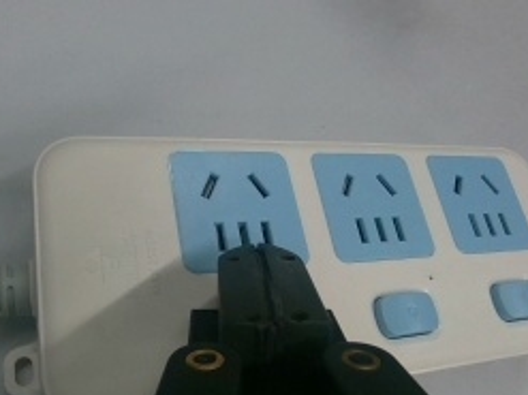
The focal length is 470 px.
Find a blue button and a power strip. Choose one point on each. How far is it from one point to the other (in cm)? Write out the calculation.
Blue button: pixel (405, 308), depth ≈ 12.4 cm
Power strip: pixel (415, 225), depth ≈ 13.7 cm
Difference across the image ≈ 2.5 cm
Depth difference = 13.7 − 12.4 = 1.3 cm
Total distance = √(difference across the image² + depth difference²) = √(2.5² + 1.3²) = 2.8 cm
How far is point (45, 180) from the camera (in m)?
0.11
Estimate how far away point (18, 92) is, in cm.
15.0
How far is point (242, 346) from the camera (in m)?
0.08
